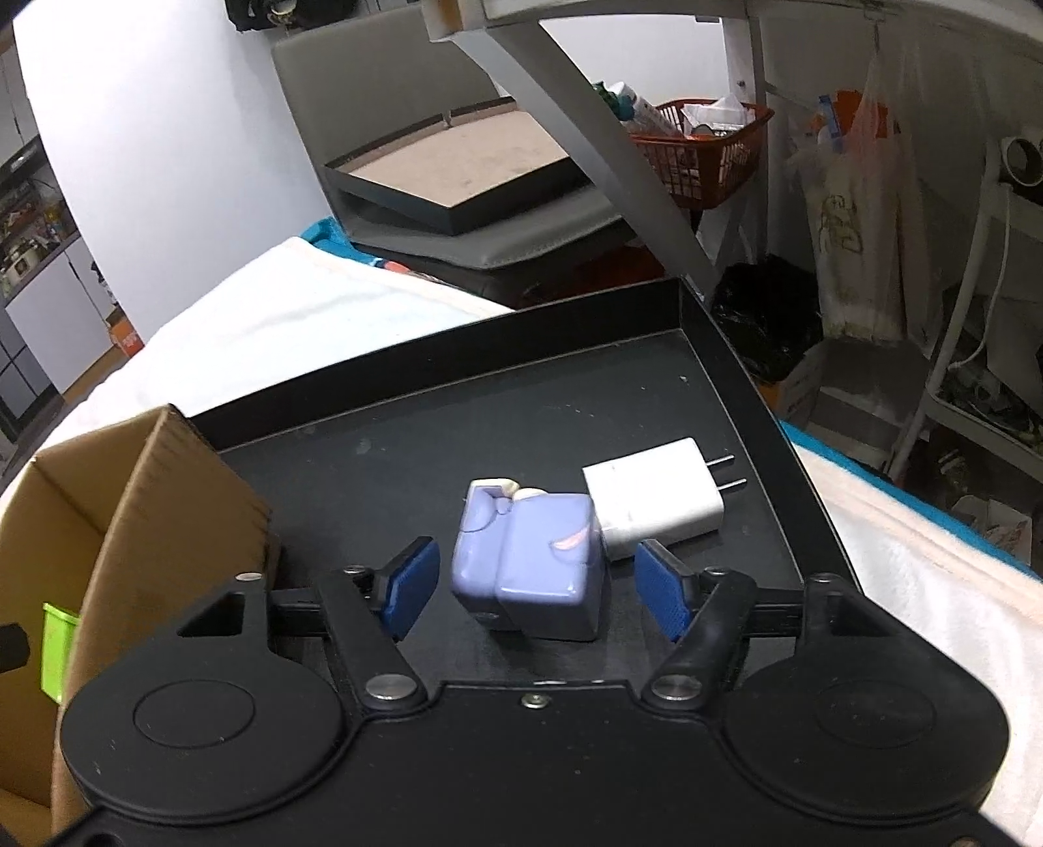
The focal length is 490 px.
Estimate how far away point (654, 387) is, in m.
0.223
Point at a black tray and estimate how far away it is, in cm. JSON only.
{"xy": [364, 454], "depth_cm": 23.6}
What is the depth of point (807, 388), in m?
0.575
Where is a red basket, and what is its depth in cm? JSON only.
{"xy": [701, 172], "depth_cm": 37.3}
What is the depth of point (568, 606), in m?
0.130
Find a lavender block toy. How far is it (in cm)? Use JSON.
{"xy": [527, 557], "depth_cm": 13.7}
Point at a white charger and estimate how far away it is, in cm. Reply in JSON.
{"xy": [660, 492], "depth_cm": 16.3}
